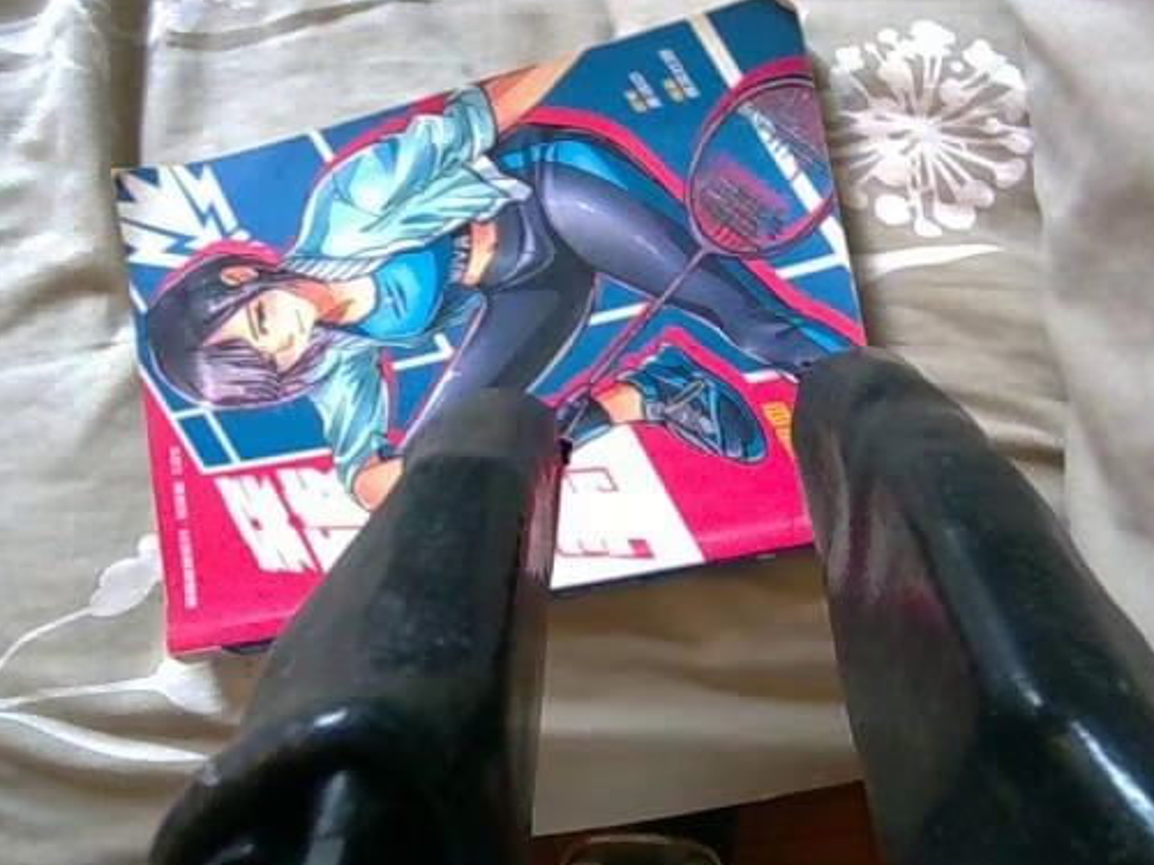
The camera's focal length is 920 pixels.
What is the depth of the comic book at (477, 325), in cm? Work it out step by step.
True size ≈ 20.1 cm
Endpoints: (143, 386), (845, 260)
Apparent size = sqrt((845 - 143)^2 + (386 - 260)^2) = 713 px
Depth = focal length * true size / apparent size = 920 * 20.1 / 713 = 25.9 cm
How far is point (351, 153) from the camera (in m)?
0.265
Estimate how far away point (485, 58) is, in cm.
27.0
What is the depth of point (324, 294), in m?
0.262
